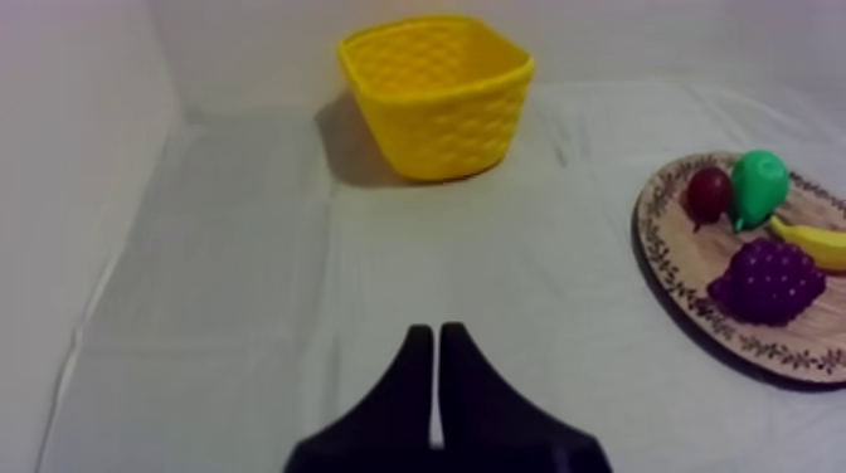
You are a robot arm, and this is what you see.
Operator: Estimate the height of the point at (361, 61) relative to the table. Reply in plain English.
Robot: It's 8.0 centimetres up.
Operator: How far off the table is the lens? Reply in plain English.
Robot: It's 31.6 centimetres up.
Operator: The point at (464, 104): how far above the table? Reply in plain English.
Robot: Its height is 9.7 centimetres.
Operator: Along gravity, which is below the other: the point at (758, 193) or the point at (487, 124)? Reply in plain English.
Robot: The point at (758, 193) is lower.
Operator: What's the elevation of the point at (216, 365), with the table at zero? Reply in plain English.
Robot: It's 0.0 centimetres up.
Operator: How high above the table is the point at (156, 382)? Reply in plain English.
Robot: It's 0.0 centimetres up.
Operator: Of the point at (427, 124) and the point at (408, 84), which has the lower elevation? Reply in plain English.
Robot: The point at (408, 84) is lower.
